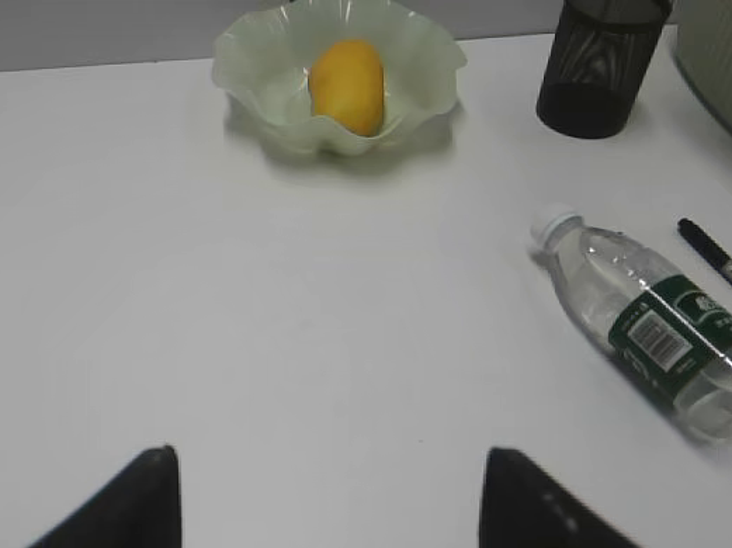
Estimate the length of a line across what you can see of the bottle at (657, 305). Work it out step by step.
True size ≈ 6.5 cm
Edge pixels: (610, 355), (685, 277)
Size in pixels = √((685 − 610)² + (355 − 277)²) = 108 px
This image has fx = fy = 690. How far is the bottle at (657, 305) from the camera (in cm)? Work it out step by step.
Distance from the camera = focal length × true size ÷ size in pixels = 690 × 6.5 ÷ 108 = 41.5 cm
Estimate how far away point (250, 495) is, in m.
0.371
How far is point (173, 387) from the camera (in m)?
0.417
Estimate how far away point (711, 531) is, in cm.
36.0
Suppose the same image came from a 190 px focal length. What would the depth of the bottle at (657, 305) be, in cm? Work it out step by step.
Distance from the camera = focal length × true size ÷ size in pixels = 190 × 6.5 ÷ 108 = 11.4 cm
